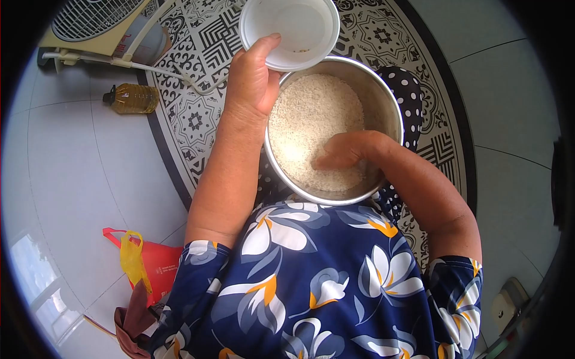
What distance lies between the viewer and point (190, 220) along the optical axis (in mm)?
244

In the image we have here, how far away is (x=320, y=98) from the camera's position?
31.3 cm

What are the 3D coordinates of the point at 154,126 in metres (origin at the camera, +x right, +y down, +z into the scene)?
(-0.733, -0.323, 0.824)

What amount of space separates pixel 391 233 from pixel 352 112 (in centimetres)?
25.3

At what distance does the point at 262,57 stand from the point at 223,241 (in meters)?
0.239

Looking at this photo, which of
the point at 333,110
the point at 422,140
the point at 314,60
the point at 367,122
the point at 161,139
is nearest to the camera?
the point at 314,60

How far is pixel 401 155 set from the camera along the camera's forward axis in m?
0.219

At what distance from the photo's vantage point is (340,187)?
0.322 m

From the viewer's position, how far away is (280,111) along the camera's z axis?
12.13 inches

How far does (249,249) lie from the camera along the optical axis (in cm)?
20.6

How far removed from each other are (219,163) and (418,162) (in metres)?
0.267

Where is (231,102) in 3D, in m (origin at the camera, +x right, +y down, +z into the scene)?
(-0.060, -0.093, 0.192)

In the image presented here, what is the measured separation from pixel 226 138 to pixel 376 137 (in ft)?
0.675

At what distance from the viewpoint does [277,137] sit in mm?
326

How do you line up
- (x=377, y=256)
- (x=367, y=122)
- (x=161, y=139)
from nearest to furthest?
(x=377, y=256) < (x=367, y=122) < (x=161, y=139)

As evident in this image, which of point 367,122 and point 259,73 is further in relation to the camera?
point 367,122

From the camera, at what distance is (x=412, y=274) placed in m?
0.160

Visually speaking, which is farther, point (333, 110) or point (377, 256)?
point (333, 110)

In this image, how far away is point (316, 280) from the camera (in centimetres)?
19.2

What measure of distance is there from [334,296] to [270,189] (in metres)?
0.266

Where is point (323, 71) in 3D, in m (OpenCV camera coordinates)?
(0.072, -0.206, 0.287)

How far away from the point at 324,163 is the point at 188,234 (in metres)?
0.249

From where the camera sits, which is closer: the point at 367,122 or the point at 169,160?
the point at 367,122
